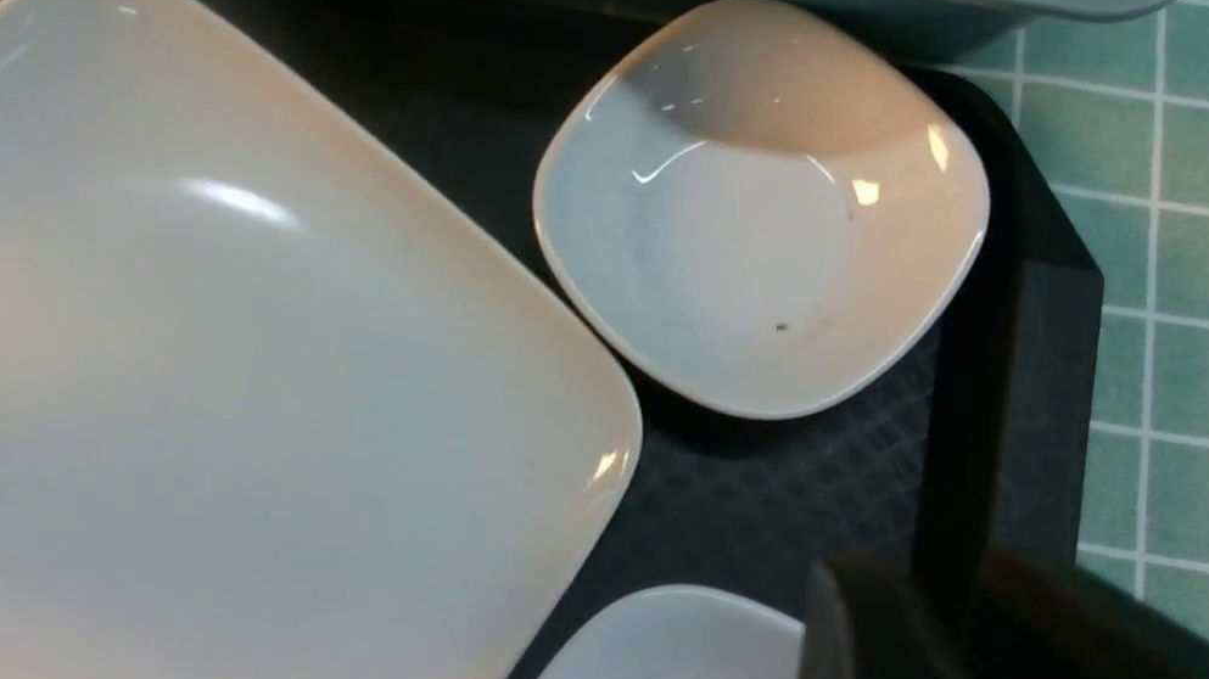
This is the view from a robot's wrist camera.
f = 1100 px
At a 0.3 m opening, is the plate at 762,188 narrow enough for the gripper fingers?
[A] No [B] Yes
B
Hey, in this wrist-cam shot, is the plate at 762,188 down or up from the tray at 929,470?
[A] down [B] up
B
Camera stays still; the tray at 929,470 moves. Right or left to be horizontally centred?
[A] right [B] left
B
